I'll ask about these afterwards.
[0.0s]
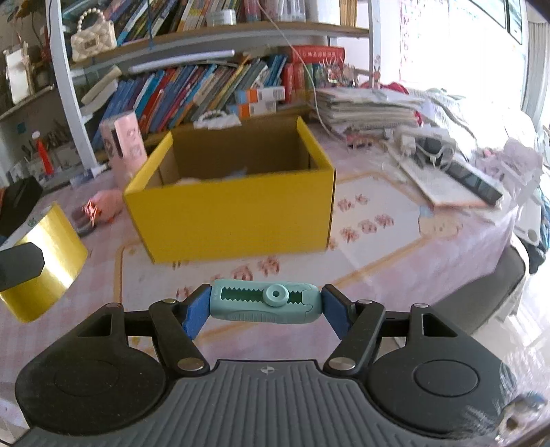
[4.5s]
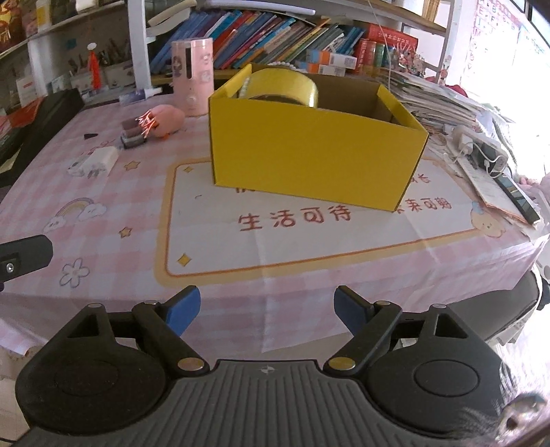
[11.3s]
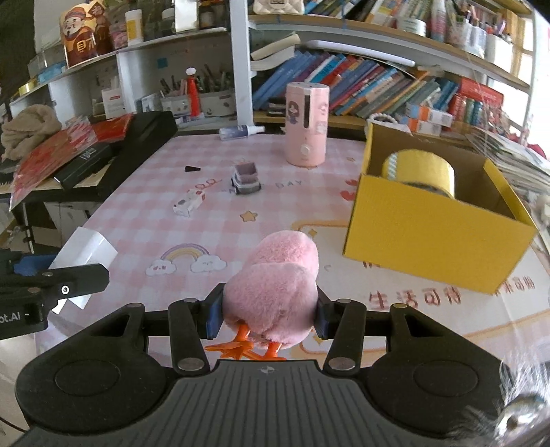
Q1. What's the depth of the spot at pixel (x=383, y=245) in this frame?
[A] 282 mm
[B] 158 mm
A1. A

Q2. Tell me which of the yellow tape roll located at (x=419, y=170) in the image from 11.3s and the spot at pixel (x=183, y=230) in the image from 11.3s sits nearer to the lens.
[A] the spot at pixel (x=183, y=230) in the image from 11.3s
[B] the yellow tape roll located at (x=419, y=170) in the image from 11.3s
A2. B

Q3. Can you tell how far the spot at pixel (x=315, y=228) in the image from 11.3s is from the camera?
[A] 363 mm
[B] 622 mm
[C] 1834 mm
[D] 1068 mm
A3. A

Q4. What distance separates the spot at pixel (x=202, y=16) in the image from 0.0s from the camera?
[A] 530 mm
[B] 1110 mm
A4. A

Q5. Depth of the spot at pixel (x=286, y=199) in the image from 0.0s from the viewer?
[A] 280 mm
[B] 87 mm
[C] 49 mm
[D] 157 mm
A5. A

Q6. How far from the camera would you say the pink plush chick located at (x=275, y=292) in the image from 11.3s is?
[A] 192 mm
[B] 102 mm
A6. B

